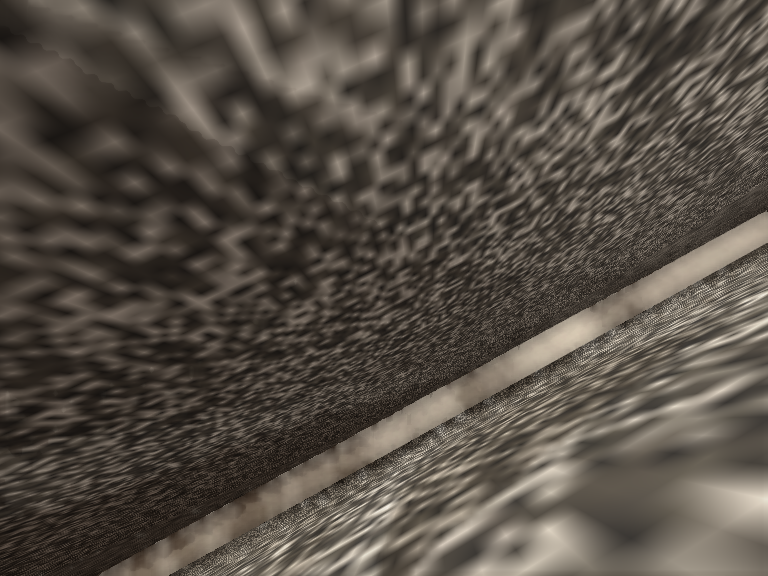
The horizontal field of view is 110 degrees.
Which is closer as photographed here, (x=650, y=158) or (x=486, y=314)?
(x=650, y=158)

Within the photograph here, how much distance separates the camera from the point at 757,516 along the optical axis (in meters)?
0.026

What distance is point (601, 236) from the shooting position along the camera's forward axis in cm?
37.9

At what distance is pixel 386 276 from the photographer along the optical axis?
0.204m

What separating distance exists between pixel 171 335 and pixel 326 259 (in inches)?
3.75

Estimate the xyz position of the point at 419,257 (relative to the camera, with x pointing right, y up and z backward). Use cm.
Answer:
(2.7, 2.3, -20.3)

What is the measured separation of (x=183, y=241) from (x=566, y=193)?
0.267 meters

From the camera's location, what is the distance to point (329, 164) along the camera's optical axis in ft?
0.365

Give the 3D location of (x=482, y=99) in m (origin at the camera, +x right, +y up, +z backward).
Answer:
(0.043, 0.082, -0.119)

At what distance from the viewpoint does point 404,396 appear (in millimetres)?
845

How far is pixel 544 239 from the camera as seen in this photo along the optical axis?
290 millimetres

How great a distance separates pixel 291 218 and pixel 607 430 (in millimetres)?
131

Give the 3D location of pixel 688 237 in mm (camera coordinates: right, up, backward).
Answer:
(910, 151, -812)

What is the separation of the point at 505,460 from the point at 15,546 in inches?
23.48

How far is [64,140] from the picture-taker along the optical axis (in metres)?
0.072

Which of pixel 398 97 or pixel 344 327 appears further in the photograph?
pixel 344 327

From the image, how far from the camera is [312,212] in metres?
0.127

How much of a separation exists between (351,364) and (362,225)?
0.234 m

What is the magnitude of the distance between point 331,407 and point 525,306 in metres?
0.422

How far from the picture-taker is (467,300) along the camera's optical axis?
0.341 m

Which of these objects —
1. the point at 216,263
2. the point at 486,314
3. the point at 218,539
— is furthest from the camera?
the point at 218,539

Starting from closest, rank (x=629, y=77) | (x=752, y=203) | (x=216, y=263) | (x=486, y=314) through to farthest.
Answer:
(x=216, y=263) → (x=629, y=77) → (x=486, y=314) → (x=752, y=203)
